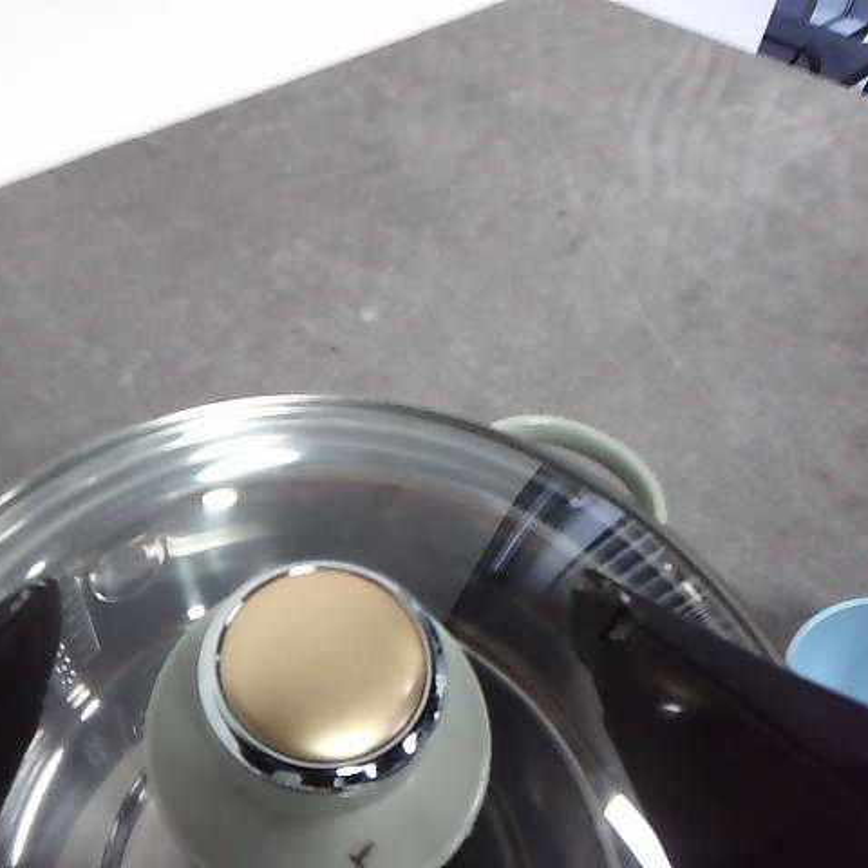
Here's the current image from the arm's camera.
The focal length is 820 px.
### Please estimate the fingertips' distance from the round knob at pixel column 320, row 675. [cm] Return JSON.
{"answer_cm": 2.8}

